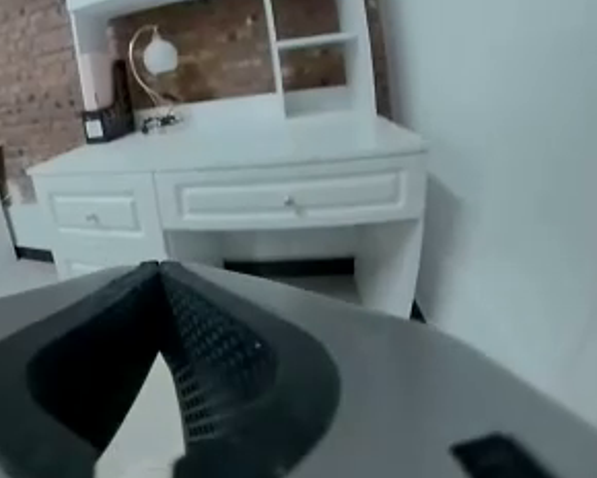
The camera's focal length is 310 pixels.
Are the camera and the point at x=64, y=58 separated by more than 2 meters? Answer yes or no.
No.

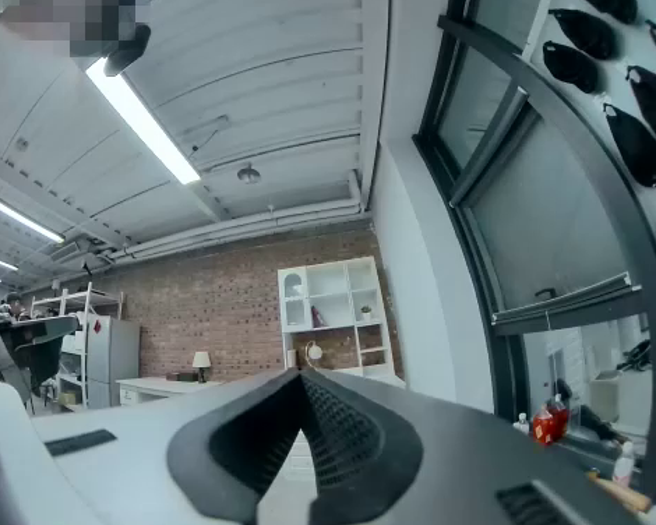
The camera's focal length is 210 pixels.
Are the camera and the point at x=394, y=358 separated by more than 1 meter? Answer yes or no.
Yes.

